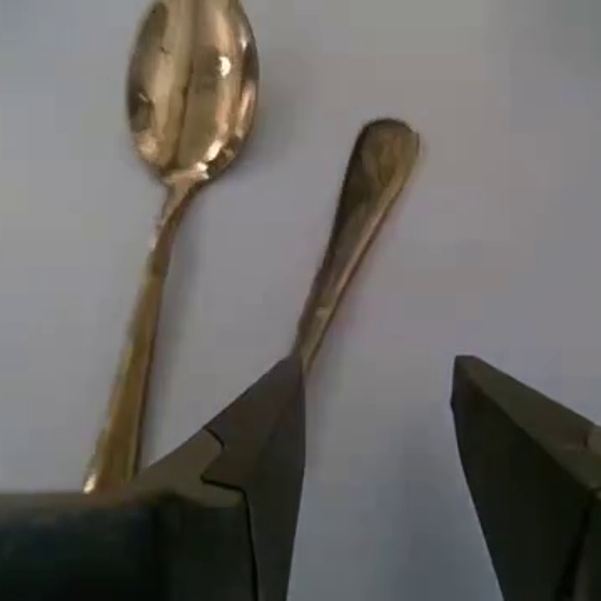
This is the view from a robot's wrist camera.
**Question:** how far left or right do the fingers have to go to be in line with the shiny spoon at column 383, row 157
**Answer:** 0.8 centimeters right

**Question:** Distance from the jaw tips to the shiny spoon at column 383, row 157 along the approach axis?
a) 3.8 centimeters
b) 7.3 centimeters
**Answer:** b

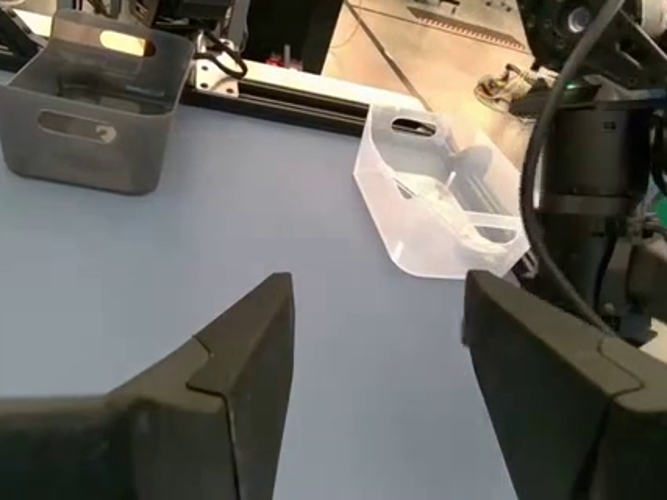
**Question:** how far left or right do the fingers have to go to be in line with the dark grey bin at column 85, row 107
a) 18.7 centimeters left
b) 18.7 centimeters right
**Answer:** a

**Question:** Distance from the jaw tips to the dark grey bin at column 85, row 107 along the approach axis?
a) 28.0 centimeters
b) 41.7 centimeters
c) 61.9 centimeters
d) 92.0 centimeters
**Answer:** a

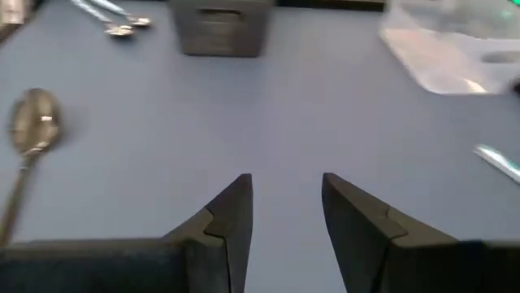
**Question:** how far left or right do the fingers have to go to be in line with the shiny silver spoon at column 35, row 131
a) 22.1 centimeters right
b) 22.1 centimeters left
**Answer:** b

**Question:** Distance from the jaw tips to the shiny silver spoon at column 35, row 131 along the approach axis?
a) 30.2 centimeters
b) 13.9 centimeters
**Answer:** b

